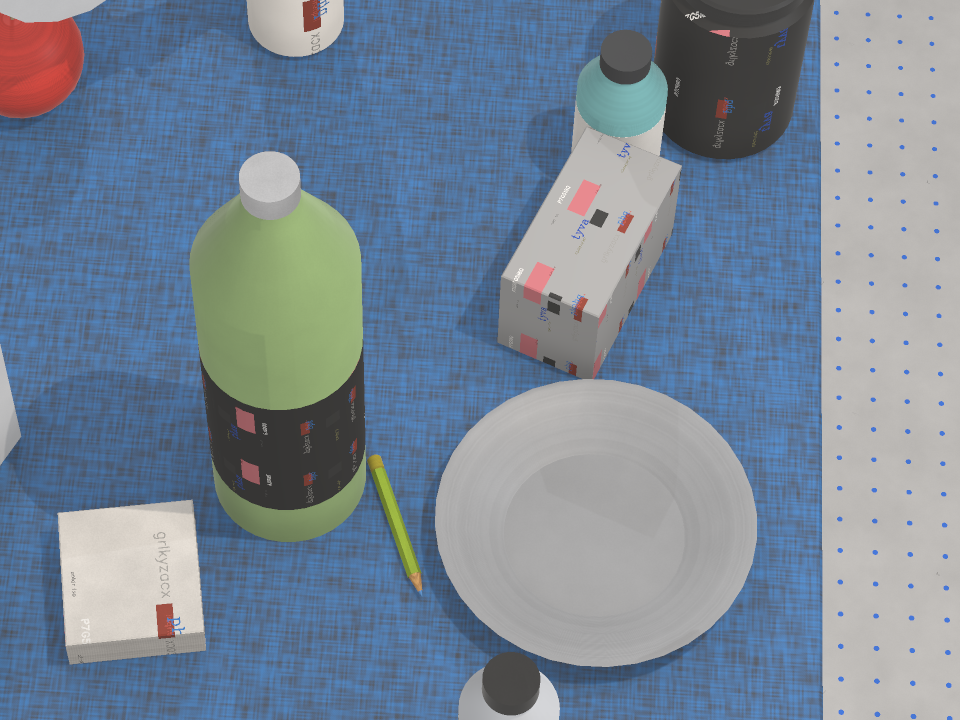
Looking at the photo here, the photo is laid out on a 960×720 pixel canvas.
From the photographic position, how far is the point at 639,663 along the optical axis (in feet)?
5.549

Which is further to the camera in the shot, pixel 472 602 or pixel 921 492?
pixel 921 492

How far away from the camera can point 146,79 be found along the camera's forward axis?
188.4 cm

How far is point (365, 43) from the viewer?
6.238 feet

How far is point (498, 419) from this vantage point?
1744mm

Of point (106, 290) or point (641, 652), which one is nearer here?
point (641, 652)

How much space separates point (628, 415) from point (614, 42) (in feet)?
0.712

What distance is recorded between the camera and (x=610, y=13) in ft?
6.290

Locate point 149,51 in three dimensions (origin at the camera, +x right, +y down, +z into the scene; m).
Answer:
(-0.208, -0.194, 1.895)

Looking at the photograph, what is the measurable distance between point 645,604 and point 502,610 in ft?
0.271

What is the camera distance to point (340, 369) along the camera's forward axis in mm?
1583

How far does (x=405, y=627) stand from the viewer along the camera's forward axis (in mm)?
1699

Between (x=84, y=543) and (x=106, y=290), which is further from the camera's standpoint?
(x=106, y=290)

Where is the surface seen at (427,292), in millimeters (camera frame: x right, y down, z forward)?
(-32, -41, 1810)

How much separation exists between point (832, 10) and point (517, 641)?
131.0cm

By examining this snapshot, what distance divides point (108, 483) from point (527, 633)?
26.1 centimetres

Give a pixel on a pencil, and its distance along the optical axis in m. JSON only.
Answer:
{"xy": [395, 521], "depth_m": 1.724}

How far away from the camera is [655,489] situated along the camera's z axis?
1742 mm
